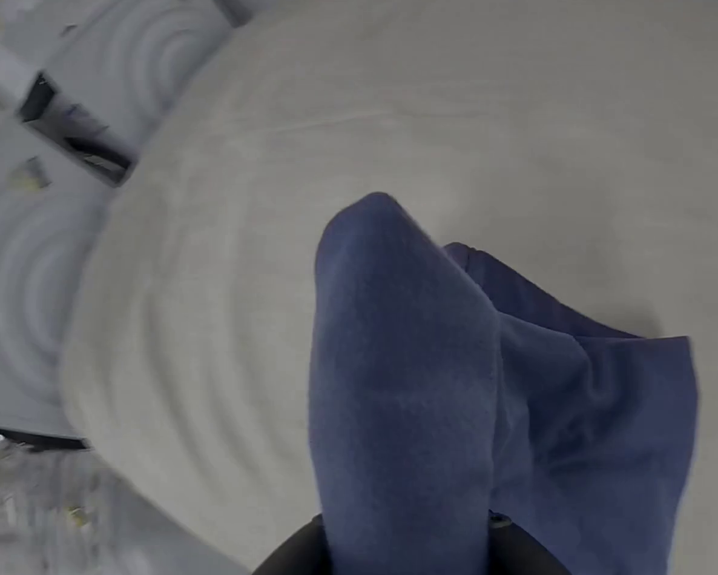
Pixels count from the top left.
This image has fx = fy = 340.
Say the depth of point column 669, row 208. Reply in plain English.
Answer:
The depth is 18.6 cm.
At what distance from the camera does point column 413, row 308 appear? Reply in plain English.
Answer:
7.9 cm, roughly.
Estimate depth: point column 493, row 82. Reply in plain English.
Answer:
30.1 cm or so.
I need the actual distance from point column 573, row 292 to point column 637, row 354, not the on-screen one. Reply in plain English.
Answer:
Around 6.6 cm, point to point.
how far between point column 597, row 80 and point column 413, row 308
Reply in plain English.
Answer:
About 36.7 cm, straight-line.
